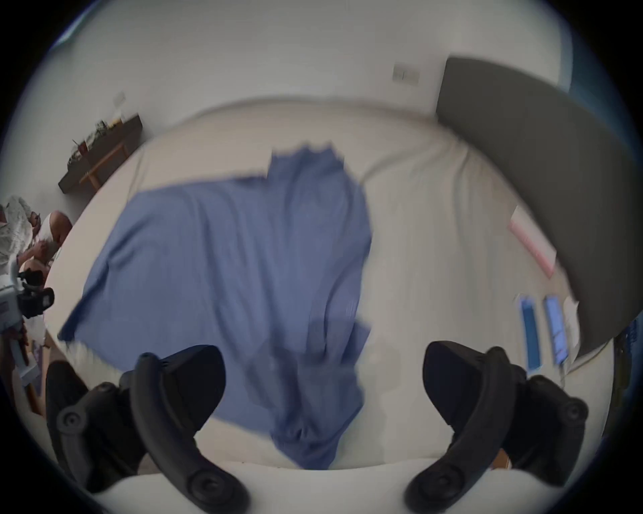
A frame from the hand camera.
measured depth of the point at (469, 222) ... 34 cm.
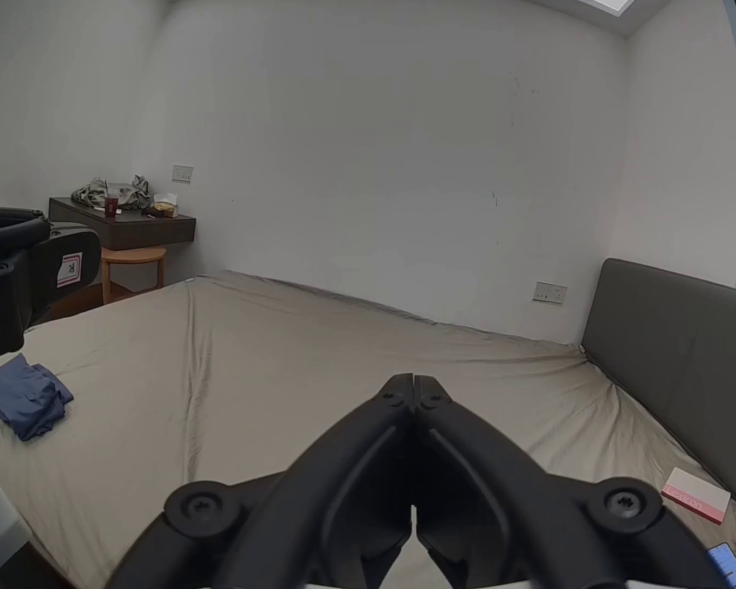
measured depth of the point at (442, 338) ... 129 cm.
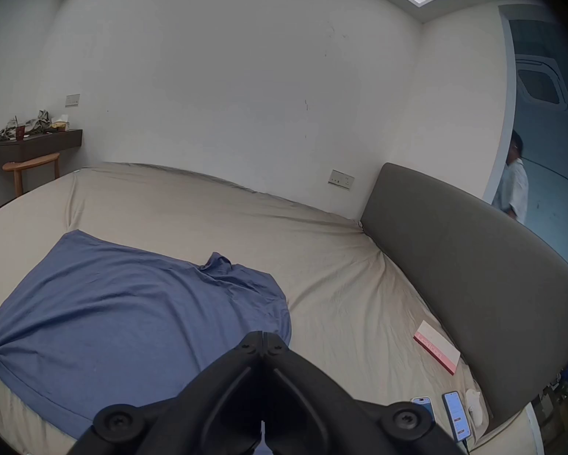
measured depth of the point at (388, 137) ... 133 cm.
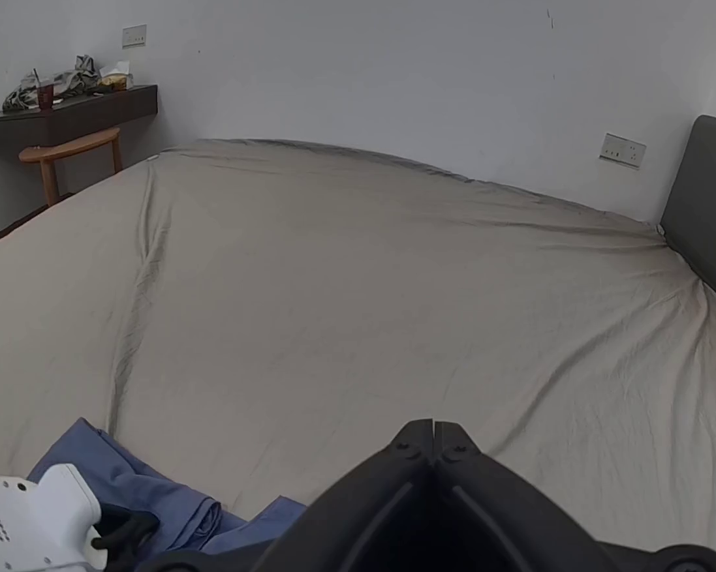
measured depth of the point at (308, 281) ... 67 cm.
